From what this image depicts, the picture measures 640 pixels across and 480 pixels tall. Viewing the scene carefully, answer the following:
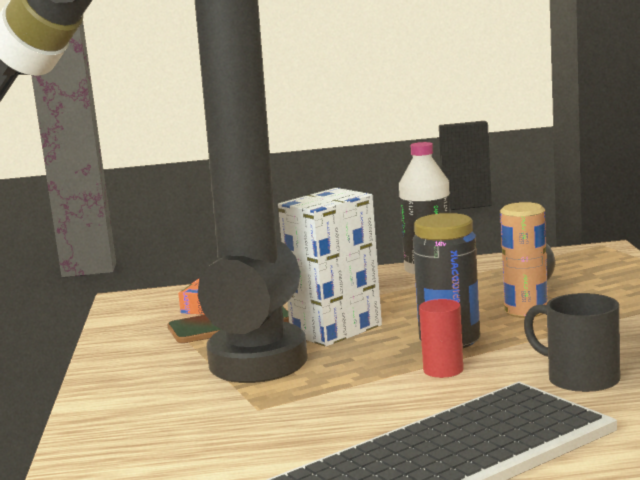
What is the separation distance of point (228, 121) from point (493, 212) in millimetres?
3311

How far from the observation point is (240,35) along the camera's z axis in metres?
1.173

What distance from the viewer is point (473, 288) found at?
4.219 ft

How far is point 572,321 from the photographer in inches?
44.96

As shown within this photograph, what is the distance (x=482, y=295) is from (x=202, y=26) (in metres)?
0.535

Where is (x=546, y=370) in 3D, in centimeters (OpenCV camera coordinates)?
(24.4, 14.1, 122.0)

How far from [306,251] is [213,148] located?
0.186 meters

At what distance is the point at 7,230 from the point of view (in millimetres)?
4797

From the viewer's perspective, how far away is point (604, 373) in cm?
115.5

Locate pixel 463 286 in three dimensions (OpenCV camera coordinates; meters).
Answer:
(0.162, 0.052, 1.275)

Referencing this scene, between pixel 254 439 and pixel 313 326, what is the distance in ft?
0.850

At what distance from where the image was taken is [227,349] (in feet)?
4.138

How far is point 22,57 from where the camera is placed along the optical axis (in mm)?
1227

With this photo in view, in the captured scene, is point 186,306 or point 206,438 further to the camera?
point 186,306

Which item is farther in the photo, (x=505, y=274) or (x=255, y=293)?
(x=505, y=274)

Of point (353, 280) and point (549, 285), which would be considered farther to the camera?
point (549, 285)

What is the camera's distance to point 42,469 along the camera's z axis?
108.9cm
